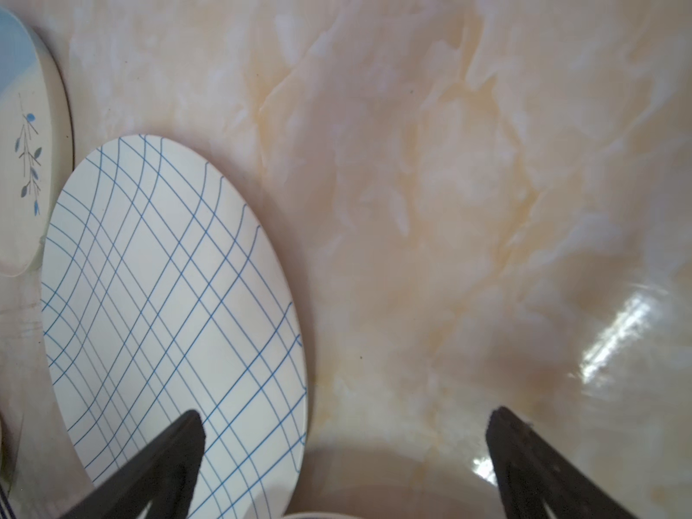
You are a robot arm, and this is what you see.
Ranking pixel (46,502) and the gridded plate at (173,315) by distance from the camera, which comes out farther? Pixel (46,502).
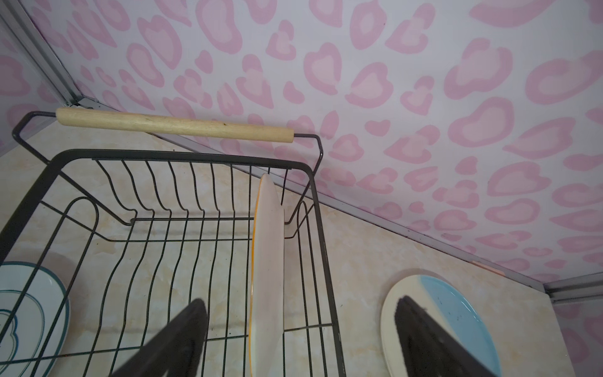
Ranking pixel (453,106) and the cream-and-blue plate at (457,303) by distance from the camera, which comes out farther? The cream-and-blue plate at (457,303).
